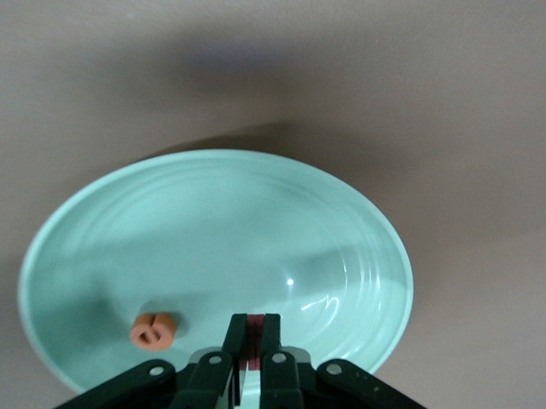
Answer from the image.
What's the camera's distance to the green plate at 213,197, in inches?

The depth at the green plate at 213,197 is 6.1 inches.

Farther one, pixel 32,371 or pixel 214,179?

Ranking pixel 32,371 and pixel 214,179 by depth, the farther comes out as pixel 32,371.

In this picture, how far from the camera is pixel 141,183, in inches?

The camera's distance to pixel 141,183 comes out to 5.7 inches.

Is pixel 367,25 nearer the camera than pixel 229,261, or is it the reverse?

Of pixel 229,261 and pixel 367,25, the one nearer the lens is pixel 367,25.

